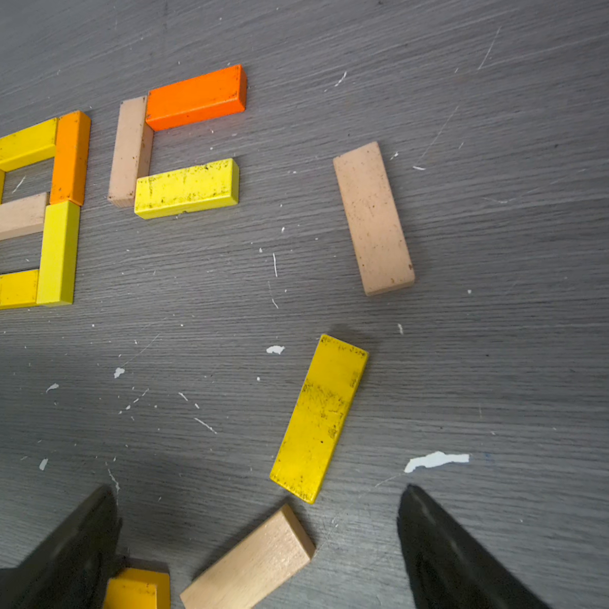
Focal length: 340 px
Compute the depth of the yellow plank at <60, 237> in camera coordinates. 31.7 cm
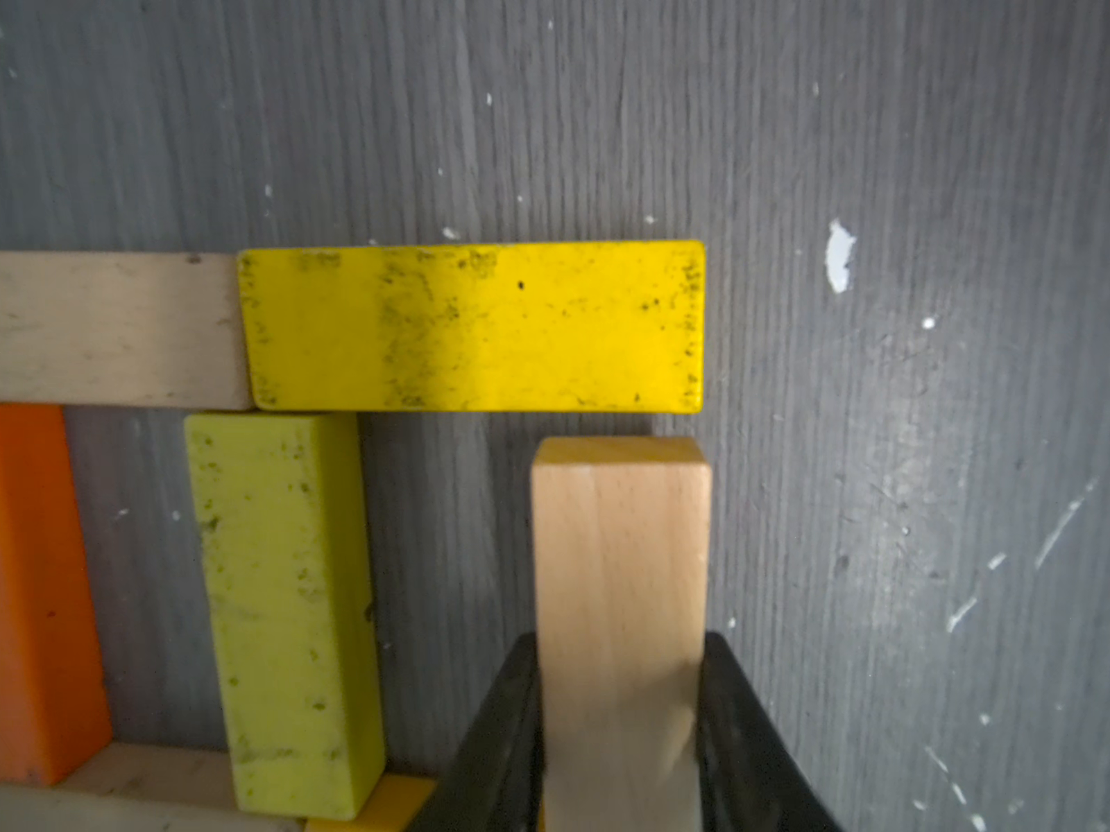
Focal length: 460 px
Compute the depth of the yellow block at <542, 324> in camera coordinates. 8.8 cm
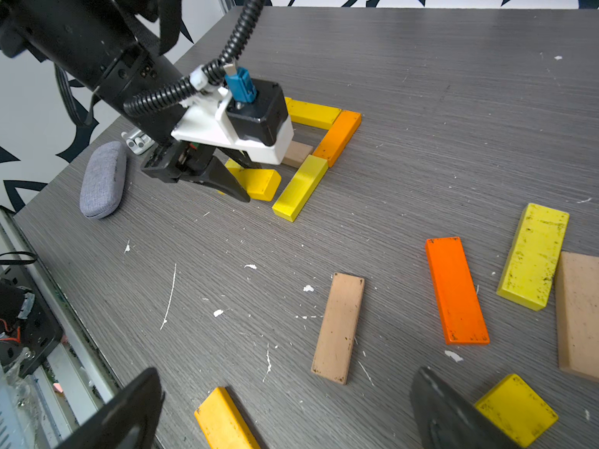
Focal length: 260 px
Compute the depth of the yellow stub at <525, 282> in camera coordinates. 21.1 cm
